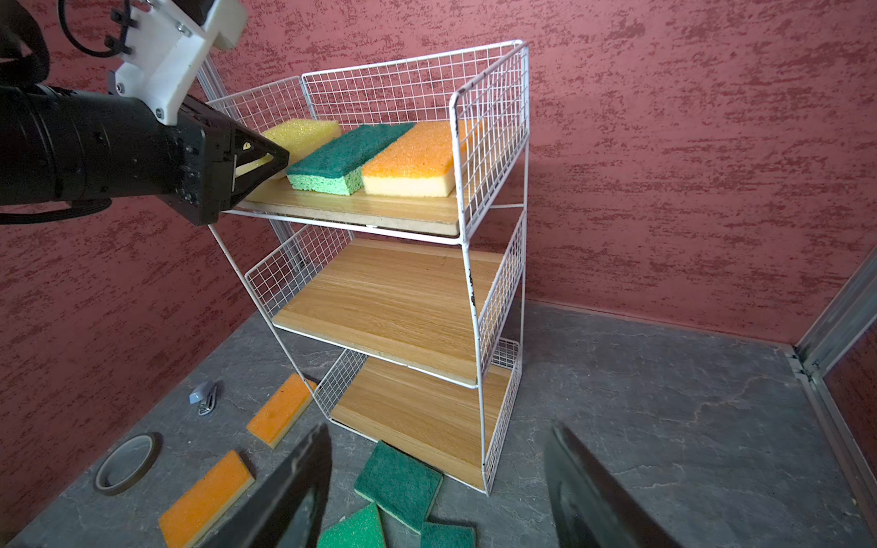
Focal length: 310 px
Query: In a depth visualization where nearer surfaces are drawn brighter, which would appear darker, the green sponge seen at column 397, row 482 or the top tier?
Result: The green sponge.
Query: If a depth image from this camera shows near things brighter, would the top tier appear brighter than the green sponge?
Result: Yes.
